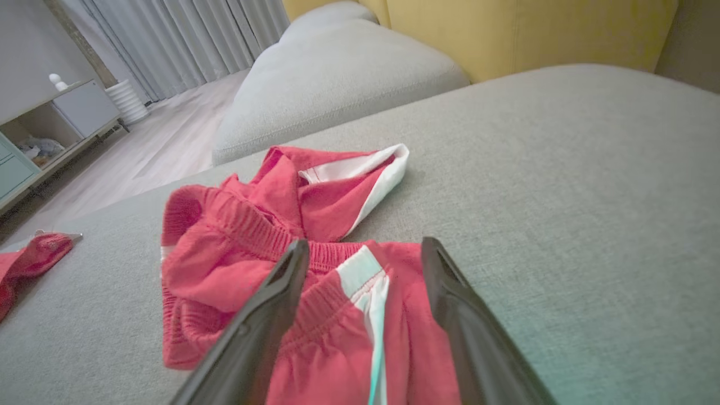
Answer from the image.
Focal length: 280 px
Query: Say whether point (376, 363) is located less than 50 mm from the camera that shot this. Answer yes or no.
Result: no
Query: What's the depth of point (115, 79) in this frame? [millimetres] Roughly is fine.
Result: 2544 mm
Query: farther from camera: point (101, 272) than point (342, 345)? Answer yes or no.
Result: yes
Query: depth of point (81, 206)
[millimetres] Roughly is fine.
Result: 1486 mm
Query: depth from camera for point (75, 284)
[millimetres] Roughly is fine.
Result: 245 mm
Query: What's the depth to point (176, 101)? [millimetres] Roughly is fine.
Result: 2884 mm
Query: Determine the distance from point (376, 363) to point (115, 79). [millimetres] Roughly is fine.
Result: 3678 mm
